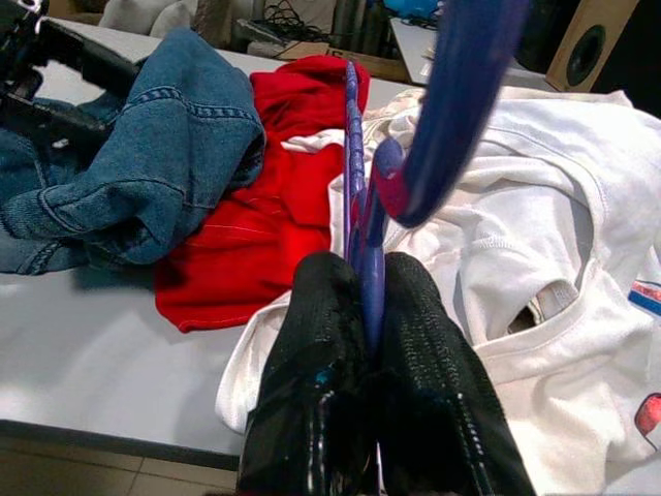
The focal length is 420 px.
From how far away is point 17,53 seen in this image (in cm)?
23.6

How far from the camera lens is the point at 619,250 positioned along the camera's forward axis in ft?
0.790

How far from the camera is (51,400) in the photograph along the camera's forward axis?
20.3 centimetres

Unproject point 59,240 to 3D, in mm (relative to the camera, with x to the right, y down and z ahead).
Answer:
(-178, -3, 273)

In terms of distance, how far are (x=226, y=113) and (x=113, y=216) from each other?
0.098 meters

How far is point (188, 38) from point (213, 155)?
0.092 metres

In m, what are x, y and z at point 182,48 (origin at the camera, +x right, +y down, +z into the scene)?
(-0.096, -0.127, 0.269)

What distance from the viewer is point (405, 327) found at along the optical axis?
0.066m

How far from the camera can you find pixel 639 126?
269 mm

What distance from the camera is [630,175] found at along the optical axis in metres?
0.246

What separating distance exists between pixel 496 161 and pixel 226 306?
0.636 ft

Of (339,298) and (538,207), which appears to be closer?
(339,298)

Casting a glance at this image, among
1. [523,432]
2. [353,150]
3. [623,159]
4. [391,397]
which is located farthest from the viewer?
[623,159]

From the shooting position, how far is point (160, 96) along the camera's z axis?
0.758ft

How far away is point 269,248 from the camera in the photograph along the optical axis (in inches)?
9.98

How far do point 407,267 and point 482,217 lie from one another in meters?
0.178

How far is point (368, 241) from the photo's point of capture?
7.8 cm

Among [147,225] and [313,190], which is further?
[313,190]

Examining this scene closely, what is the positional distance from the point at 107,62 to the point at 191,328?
18.8cm

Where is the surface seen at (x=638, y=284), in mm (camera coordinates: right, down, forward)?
(186, 24, 250)

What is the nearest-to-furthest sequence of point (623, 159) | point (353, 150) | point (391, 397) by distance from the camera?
point (391, 397) → point (353, 150) → point (623, 159)

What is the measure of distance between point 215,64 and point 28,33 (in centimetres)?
10.6

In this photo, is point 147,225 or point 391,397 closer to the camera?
point 391,397
